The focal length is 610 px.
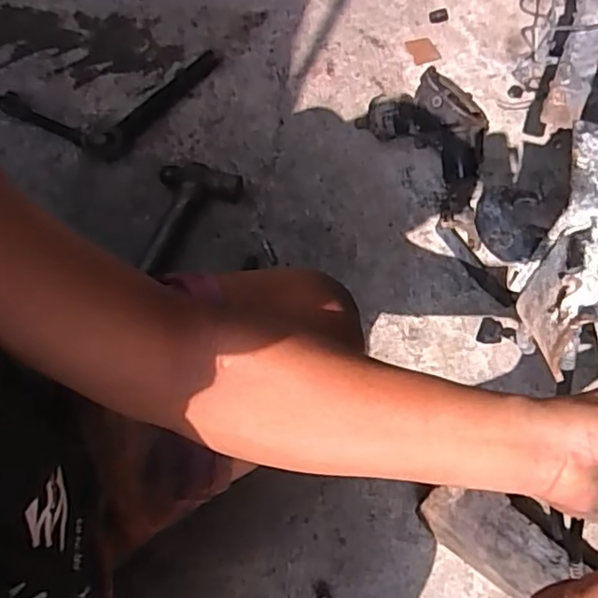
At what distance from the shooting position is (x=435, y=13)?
102.4 cm

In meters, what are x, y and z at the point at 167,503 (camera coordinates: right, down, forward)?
(-0.105, 0.163, 0.499)

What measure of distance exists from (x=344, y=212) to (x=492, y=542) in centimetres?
45.8

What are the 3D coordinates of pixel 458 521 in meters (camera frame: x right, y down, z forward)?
(0.175, 0.243, 0.663)

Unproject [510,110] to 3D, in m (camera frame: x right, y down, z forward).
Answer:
(0.340, -0.303, 0.943)

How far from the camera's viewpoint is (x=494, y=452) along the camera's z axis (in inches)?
14.88

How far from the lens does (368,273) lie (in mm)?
833

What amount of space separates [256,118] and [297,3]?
0.273m

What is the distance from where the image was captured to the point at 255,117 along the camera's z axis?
37.48 inches

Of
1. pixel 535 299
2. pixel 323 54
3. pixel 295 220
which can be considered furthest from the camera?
pixel 323 54

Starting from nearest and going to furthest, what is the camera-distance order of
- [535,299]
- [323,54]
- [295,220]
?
[535,299], [295,220], [323,54]

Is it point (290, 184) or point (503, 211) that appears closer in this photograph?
point (503, 211)

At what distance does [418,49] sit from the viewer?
3.243ft

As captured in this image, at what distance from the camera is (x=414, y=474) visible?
393mm

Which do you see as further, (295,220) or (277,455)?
(295,220)

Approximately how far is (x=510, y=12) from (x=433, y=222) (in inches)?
18.63

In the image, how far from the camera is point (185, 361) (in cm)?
36.7

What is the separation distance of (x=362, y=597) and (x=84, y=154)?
717 mm

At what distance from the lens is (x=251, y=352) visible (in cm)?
38.5

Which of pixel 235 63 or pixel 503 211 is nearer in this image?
pixel 503 211

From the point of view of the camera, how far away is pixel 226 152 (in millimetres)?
924

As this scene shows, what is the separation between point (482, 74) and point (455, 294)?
407 millimetres

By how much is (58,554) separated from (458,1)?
1.040m
